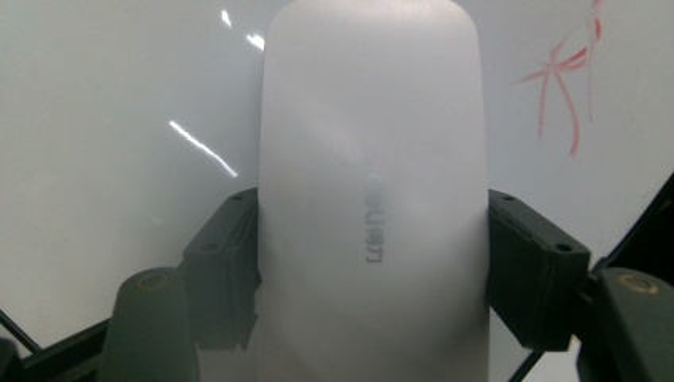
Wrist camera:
Input: distance camera the spot at (112,150)
Output: 12.8 centimetres.
Input: Depth-wise, which is further back, the spot at (286,280) or the spot at (131,190)?
Output: The spot at (131,190).
Input: Need depth of the spot at (422,260) from the camera.
Output: 8.4 centimetres.
Input: Work out how far the spot at (347,193) is from the camera's viewpoint.
Output: 8.4 centimetres.
Input: What's the camera's distance to the spot at (423,335)?
Output: 8.5 centimetres.
Input: Distance from camera to the spot at (544,336): does it exceed 3 centimetres?
Output: Yep.
Input: I need the actual distance from the spot at (544,336) to the spot at (423,335), not the on-screen one.
Output: 2.6 centimetres.
